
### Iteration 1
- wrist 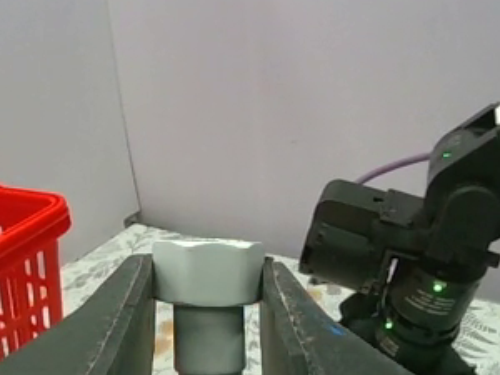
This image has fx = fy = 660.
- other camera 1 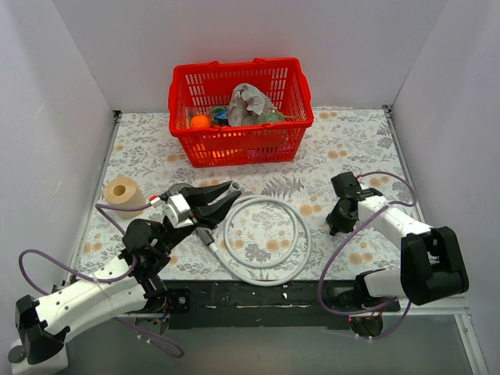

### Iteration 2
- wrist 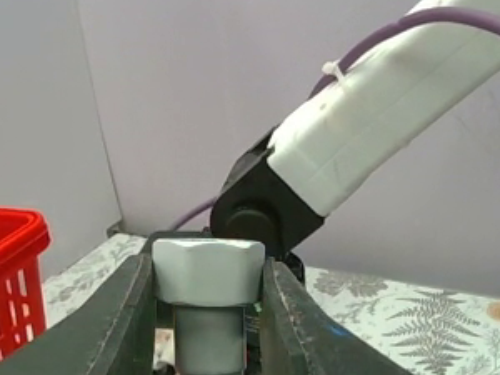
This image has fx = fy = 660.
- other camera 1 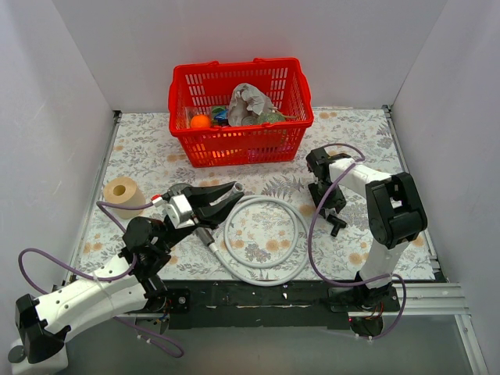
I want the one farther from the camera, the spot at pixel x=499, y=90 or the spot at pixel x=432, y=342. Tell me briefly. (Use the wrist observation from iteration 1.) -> It would be the spot at pixel x=499, y=90.
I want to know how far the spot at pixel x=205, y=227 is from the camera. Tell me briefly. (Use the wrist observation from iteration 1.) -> Looks like 1019 millimeters.
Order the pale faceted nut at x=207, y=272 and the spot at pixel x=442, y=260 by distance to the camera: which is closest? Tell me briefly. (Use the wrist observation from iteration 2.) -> That's the pale faceted nut at x=207, y=272.
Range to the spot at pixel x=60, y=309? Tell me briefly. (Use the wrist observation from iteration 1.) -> The depth is 539 millimeters.
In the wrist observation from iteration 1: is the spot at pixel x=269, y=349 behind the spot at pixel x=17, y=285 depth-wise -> nope
